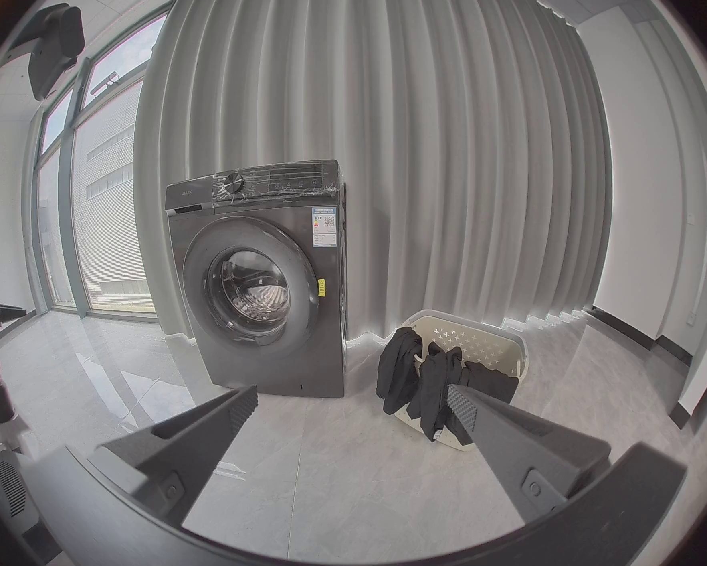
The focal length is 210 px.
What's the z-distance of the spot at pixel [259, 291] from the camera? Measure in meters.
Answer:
0.708 meters from the camera.
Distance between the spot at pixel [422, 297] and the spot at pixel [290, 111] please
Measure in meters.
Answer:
Approximately 1.196 meters.
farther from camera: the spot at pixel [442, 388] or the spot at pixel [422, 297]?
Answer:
The spot at pixel [422, 297].
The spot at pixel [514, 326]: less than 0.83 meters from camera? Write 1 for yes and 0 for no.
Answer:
0
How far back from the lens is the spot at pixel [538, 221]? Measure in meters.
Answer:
The depth is 1.011 meters.
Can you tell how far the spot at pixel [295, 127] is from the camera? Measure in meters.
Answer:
Approximately 0.847 meters.
